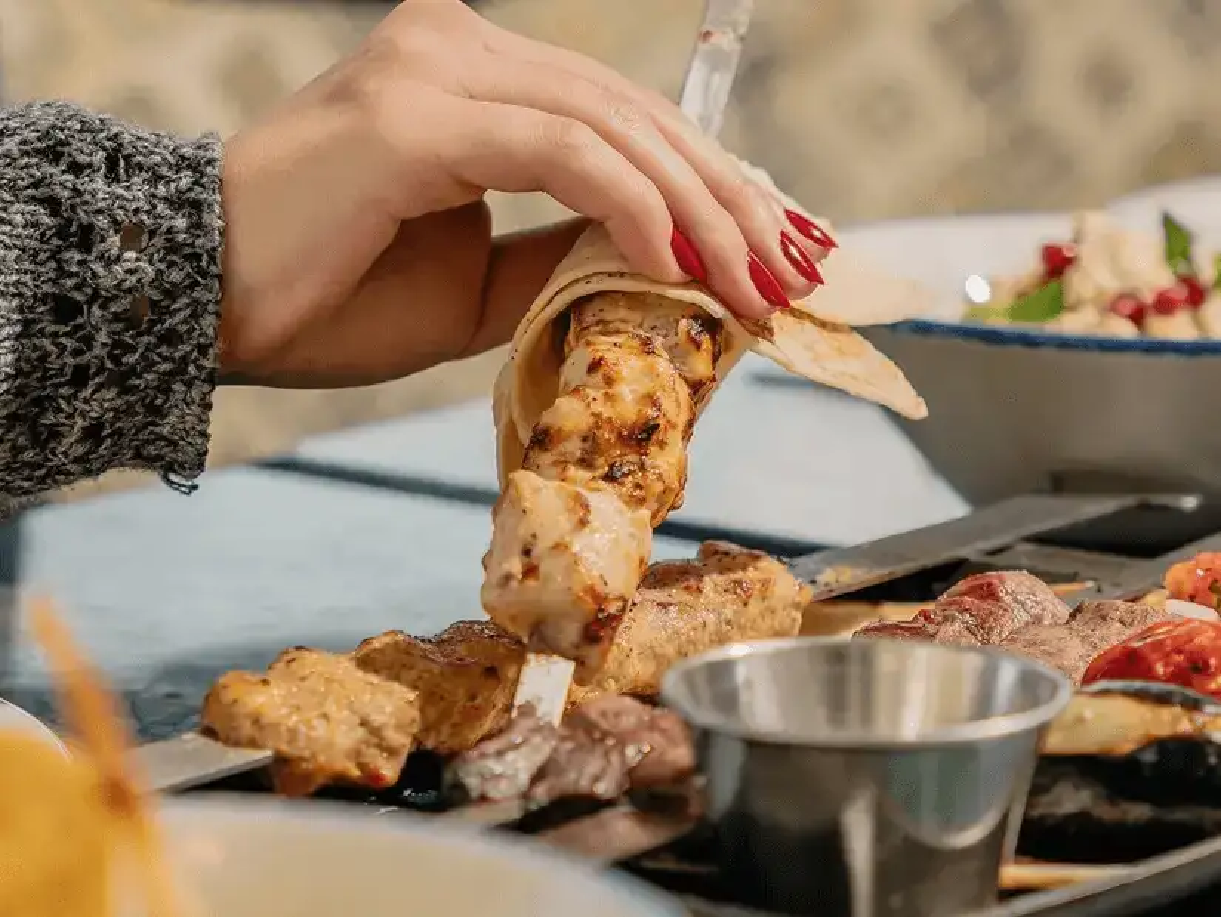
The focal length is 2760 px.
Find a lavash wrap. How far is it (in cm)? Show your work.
Location: (771, 337)
Edges: (511, 349), (928, 308)
Size in pixels = sqrt((928 - 511)^2 + (349 - 308)^2) = 419 px
Physical size: about 10.2 cm
Distance = focal length * physical size / size in pixels = 2760 * 10.2 / 419 = 67.2 cm
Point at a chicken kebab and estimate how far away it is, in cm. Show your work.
Location: (483, 684)
Edges: (216, 737), (807, 604)
Size in pixels = sqrt((807 - 216)^2 + (737 - 604)^2) = 606 px
Physical size: about 12.6 cm
Distance = focal length * physical size / size in pixels = 2760 * 12.6 / 606 = 57.4 cm
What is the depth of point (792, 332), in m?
0.684
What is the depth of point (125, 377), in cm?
72.5
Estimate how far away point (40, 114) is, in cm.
73.0
